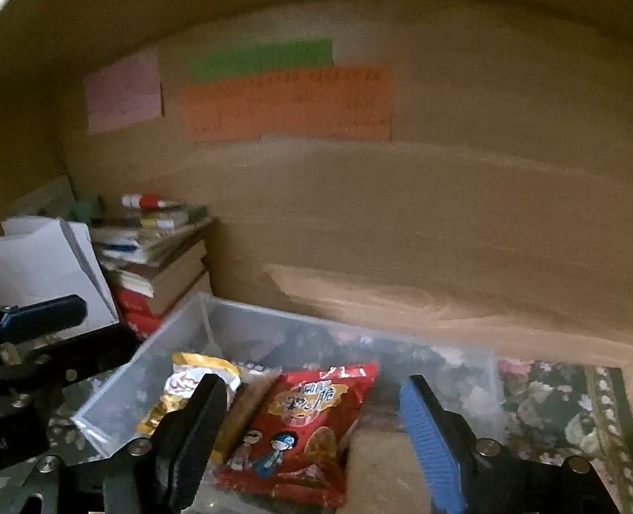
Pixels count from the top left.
[request] What's the 3D distance point (110, 407) to point (374, 440)?
[reply] It's about 181 millimeters.
[request] Does point (213, 21) fall at a range of less than 400 millimeters from the camera? (yes/no)
[reply] yes
[request] So how far away from us is point (110, 407) in this picture?
[reply] Approximately 180 millimeters.
[request] Need depth of point (374, 440) from the camera.
[reply] Depth: 188 millimeters.
[request] point (523, 218) further from lens than point (157, 485)
(yes/no)
[reply] yes
[request] What's the camera depth reading for point (107, 254)?
[reply] Maybe 275 millimeters.
[request] How far off is point (562, 336) from whoever took this picture?
[reply] Roughly 266 millimeters.
[request] I need the actual distance from point (562, 336) to point (523, 218), not the on-screen one.
[reply] That's roughly 137 millimeters.
